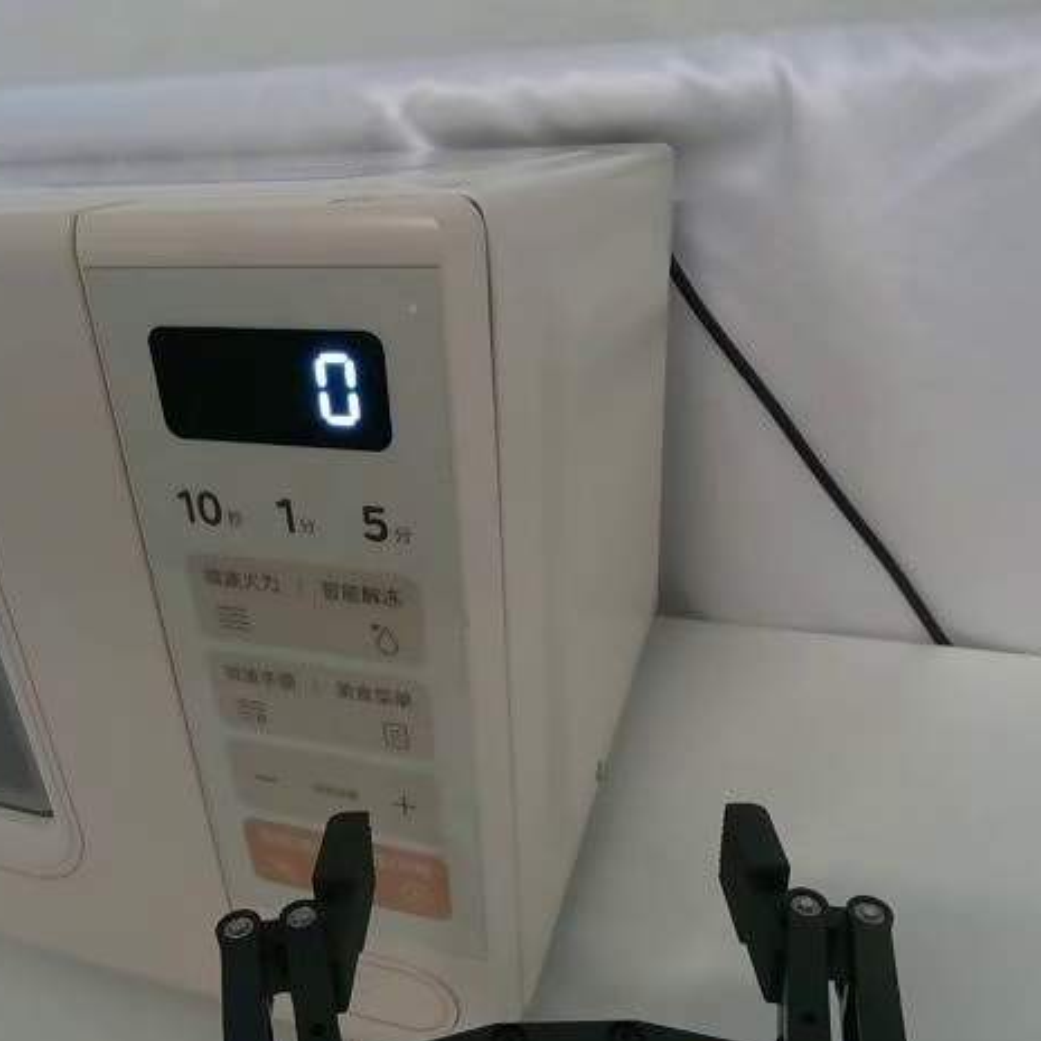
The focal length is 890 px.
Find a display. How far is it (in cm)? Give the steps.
Pixel: (249, 386)
Opposite edges: (267, 443), (274, 329)
Apparent span = √((274 − 267)² + (443 − 329)²) = 114 px
True span ≈ 2.3 cm
Depth = focal length × true span ÷ apparent span = 890 × 2.3 ÷ 114 = 18.0 cm
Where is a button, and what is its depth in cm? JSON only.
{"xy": [310, 784], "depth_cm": 21.8}
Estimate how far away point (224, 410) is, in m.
0.178
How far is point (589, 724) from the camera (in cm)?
32.4
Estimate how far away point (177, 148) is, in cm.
47.0
